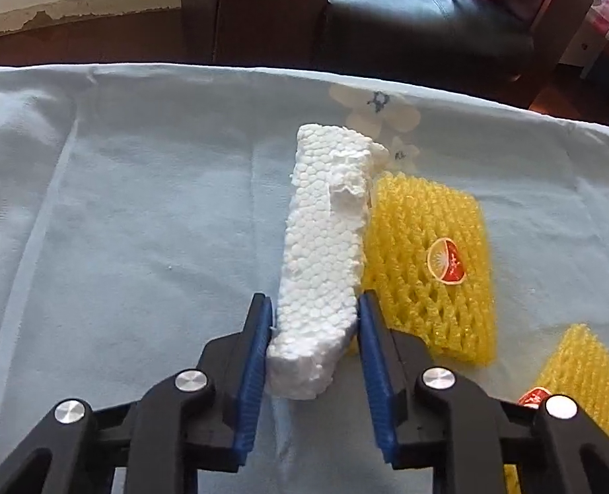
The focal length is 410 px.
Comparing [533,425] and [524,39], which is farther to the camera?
[524,39]

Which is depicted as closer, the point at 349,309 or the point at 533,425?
the point at 533,425

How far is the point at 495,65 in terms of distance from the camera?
2.550 ft

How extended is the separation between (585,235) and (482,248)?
10.2 cm

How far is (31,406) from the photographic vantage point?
0.337ft

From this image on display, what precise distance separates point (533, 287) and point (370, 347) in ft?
0.39

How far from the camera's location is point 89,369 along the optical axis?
116 mm

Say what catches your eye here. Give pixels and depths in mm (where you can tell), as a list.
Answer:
- yellow foam fruit net [425,257]
- white polystyrene foam strip [326,244]: 128 mm
- light blue cloth [88,217]: 143 mm

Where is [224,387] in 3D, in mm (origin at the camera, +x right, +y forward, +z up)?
(-16, 80, -29)

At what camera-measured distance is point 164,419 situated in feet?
0.22

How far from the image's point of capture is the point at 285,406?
12.4 centimetres

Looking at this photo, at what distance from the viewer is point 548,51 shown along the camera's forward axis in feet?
2.64

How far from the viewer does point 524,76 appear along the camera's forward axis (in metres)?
0.86

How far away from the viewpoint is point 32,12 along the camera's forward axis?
36.81 inches

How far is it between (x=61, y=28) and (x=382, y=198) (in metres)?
1.34

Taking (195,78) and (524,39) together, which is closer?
(195,78)

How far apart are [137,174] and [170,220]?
0.091 feet

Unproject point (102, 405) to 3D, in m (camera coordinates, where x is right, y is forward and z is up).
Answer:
(-0.064, 0.111, -0.052)
